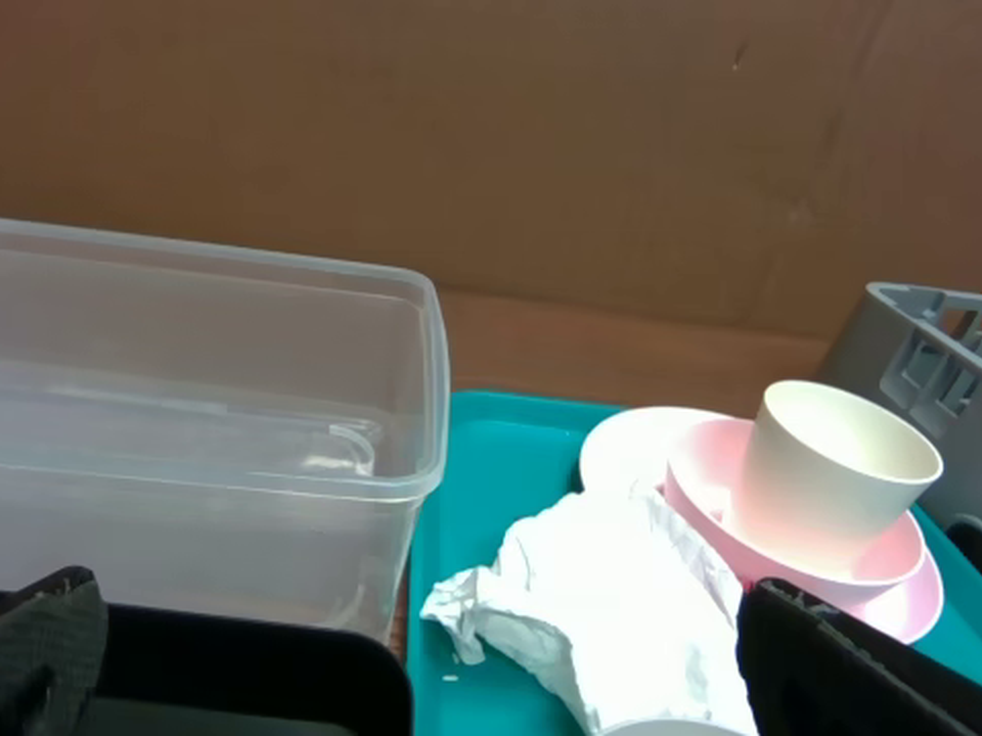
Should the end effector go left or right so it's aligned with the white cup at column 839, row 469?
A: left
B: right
B
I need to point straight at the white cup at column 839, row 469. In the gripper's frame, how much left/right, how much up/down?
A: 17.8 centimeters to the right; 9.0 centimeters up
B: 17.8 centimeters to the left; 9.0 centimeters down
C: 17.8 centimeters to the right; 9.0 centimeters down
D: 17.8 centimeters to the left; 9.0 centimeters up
C
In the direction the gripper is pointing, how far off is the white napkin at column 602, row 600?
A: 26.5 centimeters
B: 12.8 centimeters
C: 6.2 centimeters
B
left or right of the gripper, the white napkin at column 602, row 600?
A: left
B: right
B
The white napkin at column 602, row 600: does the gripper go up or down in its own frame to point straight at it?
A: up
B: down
B
